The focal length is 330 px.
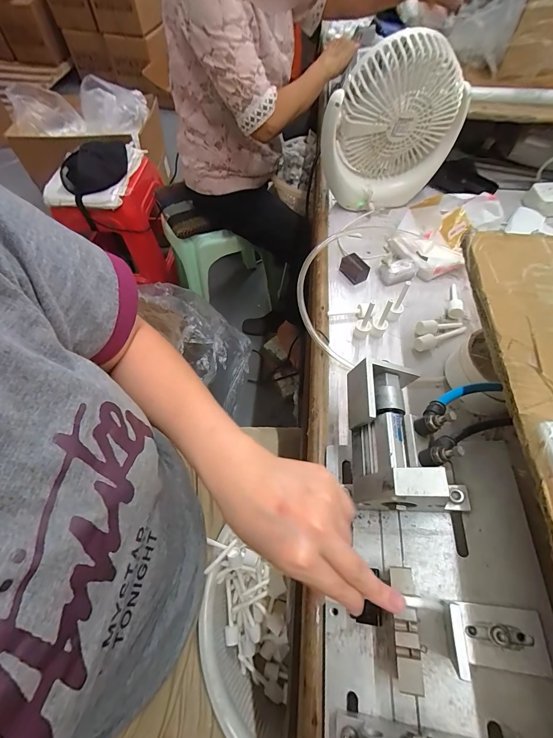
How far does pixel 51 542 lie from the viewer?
17.2 centimetres

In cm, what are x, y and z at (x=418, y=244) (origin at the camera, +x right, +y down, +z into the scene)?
(20.3, -17.7, 47.2)

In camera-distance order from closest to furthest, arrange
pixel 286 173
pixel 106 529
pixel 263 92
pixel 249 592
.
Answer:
pixel 106 529, pixel 249 592, pixel 263 92, pixel 286 173

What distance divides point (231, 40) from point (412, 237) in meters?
0.48

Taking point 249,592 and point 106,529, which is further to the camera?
point 249,592

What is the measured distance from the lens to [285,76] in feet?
2.42

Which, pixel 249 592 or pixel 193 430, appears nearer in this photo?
pixel 193 430

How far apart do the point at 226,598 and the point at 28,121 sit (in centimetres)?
166.6

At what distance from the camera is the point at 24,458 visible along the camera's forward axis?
174 mm

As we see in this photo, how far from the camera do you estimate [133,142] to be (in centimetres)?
118.5

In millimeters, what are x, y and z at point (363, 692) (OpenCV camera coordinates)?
(63, 236, 242)

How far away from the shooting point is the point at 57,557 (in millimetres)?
172

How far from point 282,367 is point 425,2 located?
947mm

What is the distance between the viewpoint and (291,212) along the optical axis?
0.91m

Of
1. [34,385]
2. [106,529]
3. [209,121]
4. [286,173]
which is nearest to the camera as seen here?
[34,385]

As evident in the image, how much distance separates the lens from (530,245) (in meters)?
0.32

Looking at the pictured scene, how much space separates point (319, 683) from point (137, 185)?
1356mm

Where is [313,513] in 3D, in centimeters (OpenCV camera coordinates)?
(2.3, 9.1, 20.9)

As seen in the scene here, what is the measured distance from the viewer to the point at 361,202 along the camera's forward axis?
0.55 m

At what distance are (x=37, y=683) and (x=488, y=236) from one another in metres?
0.46

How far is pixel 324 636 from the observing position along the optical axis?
267 mm

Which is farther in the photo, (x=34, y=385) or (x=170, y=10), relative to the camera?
(x=170, y=10)

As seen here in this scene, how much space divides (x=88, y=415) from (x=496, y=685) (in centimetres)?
32.2
